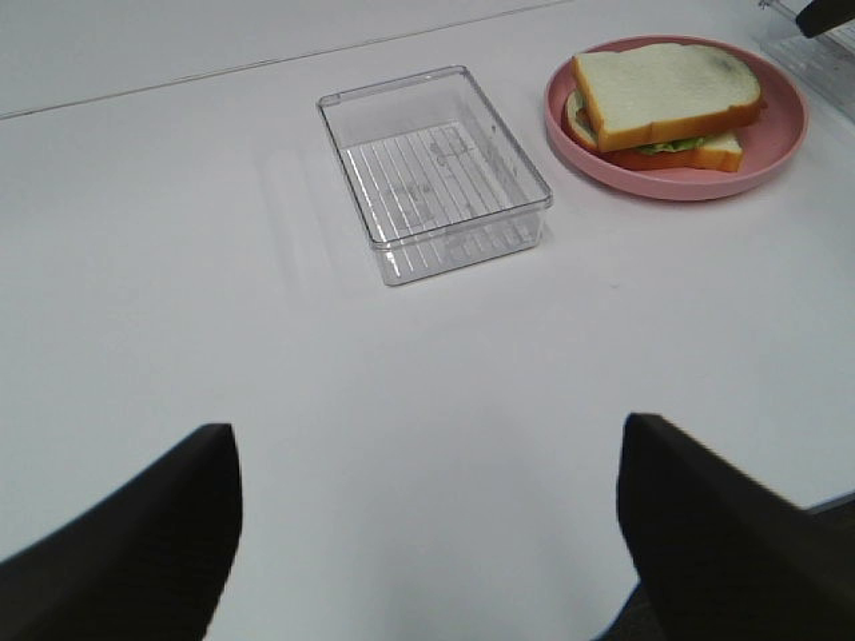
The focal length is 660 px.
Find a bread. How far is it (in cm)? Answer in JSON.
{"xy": [660, 92], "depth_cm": 51.9}
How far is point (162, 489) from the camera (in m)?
0.09
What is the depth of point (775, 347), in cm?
42.6
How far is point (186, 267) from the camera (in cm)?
50.1
